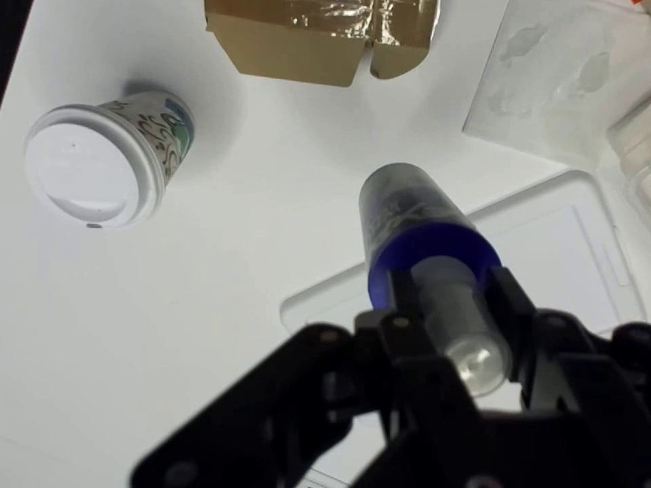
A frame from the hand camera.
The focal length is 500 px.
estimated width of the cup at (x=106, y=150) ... 11 cm
